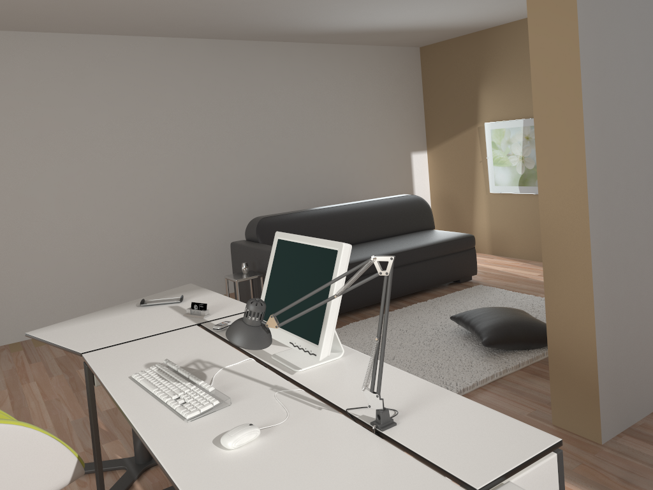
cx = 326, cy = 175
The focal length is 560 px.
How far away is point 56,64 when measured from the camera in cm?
493

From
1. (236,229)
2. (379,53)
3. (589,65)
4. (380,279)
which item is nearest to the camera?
(589,65)

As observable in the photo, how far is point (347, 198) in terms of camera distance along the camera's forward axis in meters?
6.68

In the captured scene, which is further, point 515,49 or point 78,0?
point 515,49

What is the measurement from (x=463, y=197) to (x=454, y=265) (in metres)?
1.73

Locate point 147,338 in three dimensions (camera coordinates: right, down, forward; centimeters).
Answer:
(-76, 69, 238)

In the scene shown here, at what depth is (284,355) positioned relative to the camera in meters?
2.03

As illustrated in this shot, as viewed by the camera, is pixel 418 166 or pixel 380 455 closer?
pixel 380 455

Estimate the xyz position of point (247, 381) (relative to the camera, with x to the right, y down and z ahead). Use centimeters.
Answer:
(-26, 68, 185)

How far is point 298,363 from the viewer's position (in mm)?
1949

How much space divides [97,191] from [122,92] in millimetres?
947

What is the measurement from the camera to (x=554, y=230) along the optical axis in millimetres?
2634

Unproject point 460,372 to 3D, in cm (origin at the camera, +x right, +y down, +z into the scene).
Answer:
(80, 117, 335)

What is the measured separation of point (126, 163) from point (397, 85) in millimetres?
3487

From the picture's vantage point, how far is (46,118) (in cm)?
489

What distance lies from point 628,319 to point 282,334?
1.73 m

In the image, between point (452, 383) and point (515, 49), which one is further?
point (515, 49)

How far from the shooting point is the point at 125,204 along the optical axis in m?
5.26

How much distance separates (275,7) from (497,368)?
322cm

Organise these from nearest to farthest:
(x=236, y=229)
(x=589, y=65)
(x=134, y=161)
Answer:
(x=589, y=65)
(x=134, y=161)
(x=236, y=229)

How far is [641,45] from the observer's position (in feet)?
8.95

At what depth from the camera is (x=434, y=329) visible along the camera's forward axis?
4.14 metres

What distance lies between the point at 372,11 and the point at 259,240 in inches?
90.4
